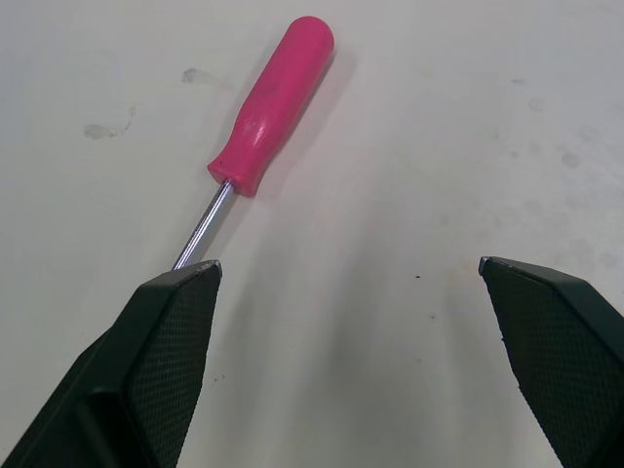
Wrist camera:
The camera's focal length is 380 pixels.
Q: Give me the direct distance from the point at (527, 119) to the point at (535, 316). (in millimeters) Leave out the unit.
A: 104
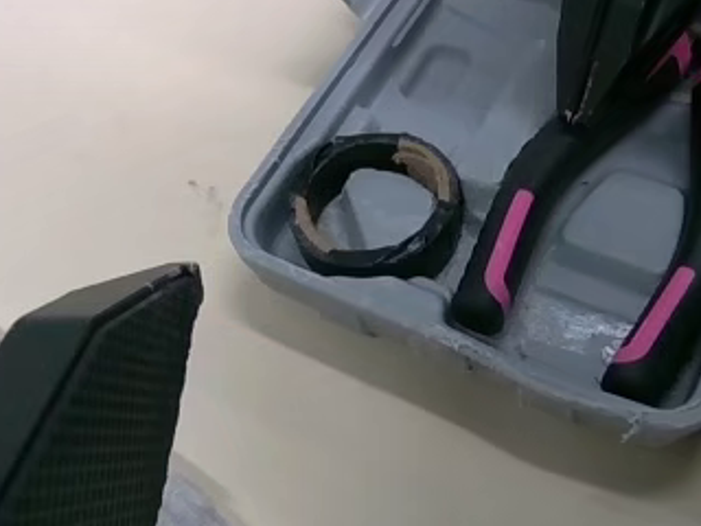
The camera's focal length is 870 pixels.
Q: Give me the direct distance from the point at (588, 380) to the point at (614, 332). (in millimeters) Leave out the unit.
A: 13
